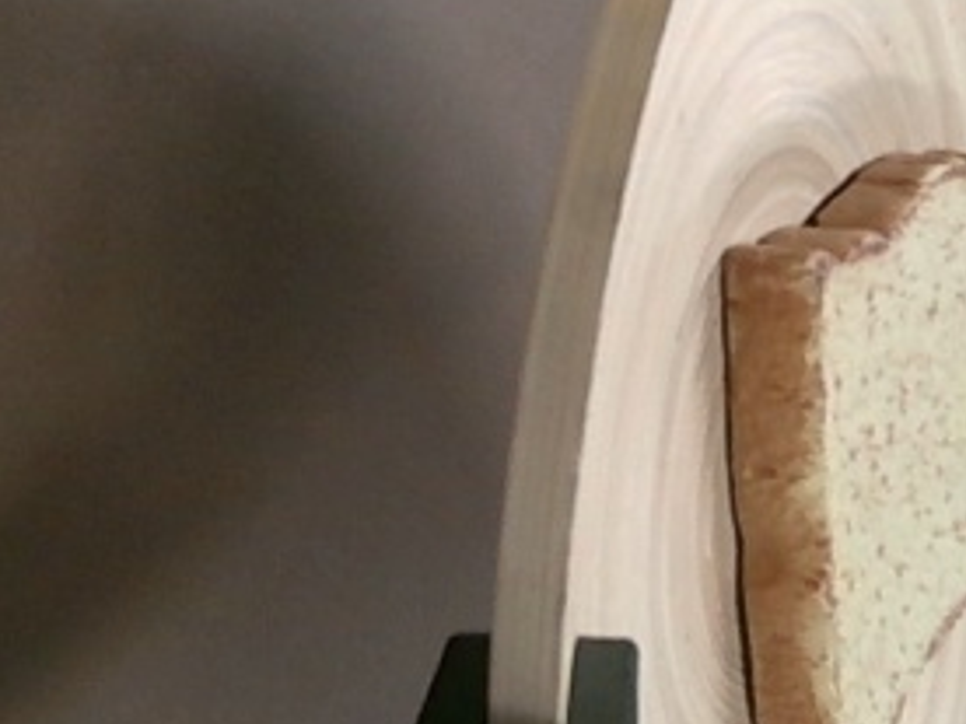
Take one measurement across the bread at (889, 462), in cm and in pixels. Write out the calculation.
Real size ≈ 10.6 cm
Edges: (877, 161), (899, 706)
Size in pixels = √((899 − 877)² + (706 − 161)²) = 545 px
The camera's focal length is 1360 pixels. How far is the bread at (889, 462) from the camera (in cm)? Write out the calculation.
Distance from the camera = focal length × real size / size in pixels = 1360 × 10.6 / 545 = 26.5 cm
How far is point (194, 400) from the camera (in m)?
0.264
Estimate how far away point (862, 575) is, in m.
0.246
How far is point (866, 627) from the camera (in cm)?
24.7
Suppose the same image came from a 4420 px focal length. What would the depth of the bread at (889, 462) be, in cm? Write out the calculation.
Distance from the camera = focal length × real size / size in pixels = 4420 × 10.6 / 545 = 86.0 cm
